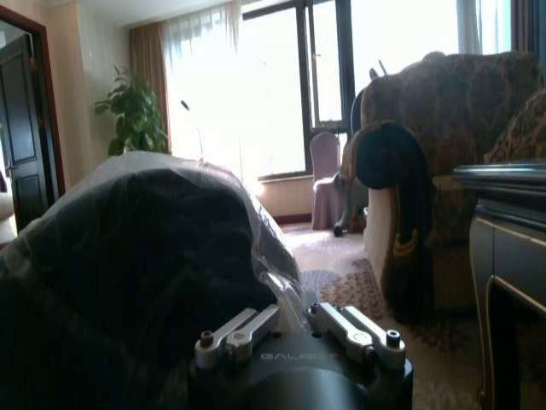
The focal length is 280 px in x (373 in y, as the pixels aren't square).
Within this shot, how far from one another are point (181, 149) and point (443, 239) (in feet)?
11.84

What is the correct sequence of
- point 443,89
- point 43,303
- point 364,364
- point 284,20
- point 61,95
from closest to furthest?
point 364,364
point 43,303
point 443,89
point 61,95
point 284,20

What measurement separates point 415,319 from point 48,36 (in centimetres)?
426.4

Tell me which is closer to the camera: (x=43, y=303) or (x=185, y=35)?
(x=43, y=303)

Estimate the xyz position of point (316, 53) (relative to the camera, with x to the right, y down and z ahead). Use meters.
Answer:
(0.541, -1.529, 3.584)

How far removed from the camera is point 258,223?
0.21 metres

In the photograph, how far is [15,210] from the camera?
11.449 ft

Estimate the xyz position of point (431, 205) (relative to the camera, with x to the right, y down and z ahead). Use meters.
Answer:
(0.620, -0.018, 1.098)

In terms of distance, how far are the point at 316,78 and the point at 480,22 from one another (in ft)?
6.15

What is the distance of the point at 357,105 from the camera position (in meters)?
1.85

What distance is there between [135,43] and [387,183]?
13.419 ft

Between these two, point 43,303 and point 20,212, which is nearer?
point 43,303

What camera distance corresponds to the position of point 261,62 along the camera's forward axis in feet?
12.74

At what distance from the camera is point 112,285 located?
7.85 inches

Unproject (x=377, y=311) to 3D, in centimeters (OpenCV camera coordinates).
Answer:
(48.0, 35.1, 130.2)

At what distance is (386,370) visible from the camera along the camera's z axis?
0.404ft

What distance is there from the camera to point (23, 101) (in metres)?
3.25

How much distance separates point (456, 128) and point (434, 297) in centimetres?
80.2

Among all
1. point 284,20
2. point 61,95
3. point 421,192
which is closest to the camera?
point 421,192

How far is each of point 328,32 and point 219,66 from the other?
1497 millimetres

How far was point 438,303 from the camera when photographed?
114.4 cm

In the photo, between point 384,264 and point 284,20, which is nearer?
point 384,264

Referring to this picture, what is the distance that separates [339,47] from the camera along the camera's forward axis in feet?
11.97
